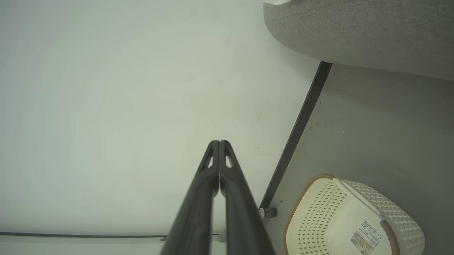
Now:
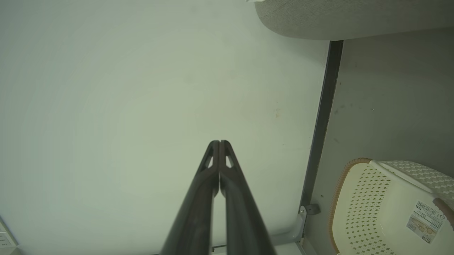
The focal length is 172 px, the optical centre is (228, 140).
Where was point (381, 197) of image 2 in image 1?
[333, 211]
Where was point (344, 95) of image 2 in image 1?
[321, 114]
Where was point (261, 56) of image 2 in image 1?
[257, 57]
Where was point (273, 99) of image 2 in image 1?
[258, 102]
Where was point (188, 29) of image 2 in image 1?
[190, 9]
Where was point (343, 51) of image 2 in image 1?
[330, 73]
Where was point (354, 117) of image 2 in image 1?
[325, 135]
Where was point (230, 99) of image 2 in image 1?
[217, 92]
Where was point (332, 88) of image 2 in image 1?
[312, 105]
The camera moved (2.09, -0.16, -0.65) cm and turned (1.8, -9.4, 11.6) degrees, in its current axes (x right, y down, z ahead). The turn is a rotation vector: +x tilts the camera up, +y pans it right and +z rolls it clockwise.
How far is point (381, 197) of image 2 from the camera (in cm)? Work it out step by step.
In image 1: (333, 211)
Lens distortion: too large to triangulate
Depth by eye ≈ 46.2 cm
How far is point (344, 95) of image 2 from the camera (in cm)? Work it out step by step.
In image 1: (321, 114)
Lens distortion: small
With the camera's turn undone = (321, 114) rotated by (-1.8, 9.4, -11.6) degrees = (353, 94)
Parallax in x = 353 - 344 = 9 px, too small to triangulate
Depth by eye ≈ 58.2 cm
